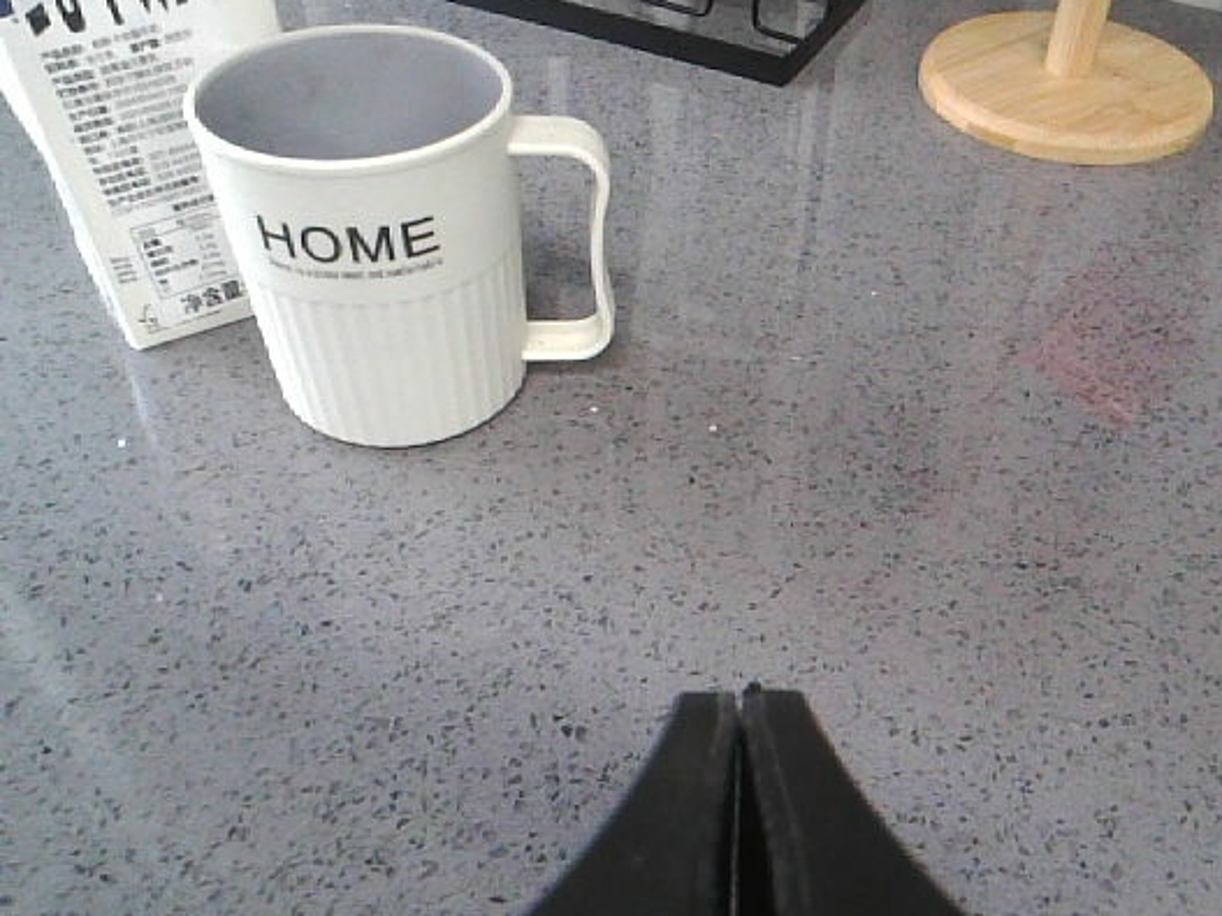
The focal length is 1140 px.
Euclidean the milk at (x=135, y=133)–the cup at (x=386, y=226) = 9.3 centimeters
the cup at (x=386, y=226) width = 10.4 centimeters
